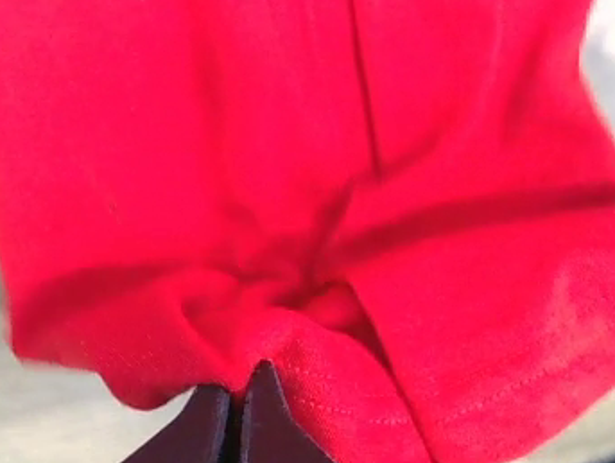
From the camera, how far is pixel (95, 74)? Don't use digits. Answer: Eighteen centimetres
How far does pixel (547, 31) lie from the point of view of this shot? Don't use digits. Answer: Twenty-four centimetres
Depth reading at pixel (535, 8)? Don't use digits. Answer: Twenty-three centimetres
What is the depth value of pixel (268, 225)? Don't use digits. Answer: Twenty-one centimetres
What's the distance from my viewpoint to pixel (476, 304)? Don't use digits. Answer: Eighteen centimetres
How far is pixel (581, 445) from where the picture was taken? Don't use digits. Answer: Thirty-two centimetres
